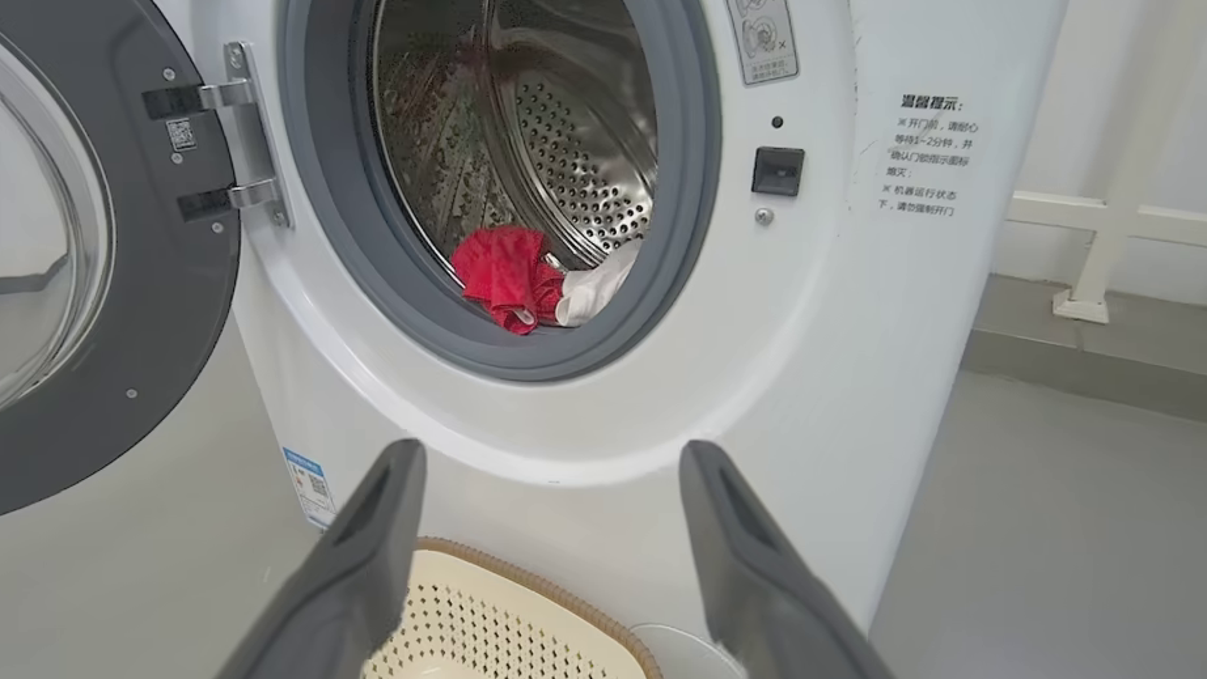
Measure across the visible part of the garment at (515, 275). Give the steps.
Actual size ≈ 8.0 cm
Opposite edges: (466, 298), (546, 262)
Apparent size = sqrt((546 - 466)^2 + (298 - 262)^2) = 88 px
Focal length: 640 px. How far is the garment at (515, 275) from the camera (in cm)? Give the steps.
Depth = focal length * actual size / apparent size = 640 * 8.0 / 88 = 58.2 cm
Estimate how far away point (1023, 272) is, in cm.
101.6
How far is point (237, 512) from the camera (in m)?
0.832
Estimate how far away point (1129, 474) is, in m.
0.764
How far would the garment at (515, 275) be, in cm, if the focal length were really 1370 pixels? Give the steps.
Depth = focal length * actual size / apparent size = 1370 * 8.0 / 88 = 124.5 cm
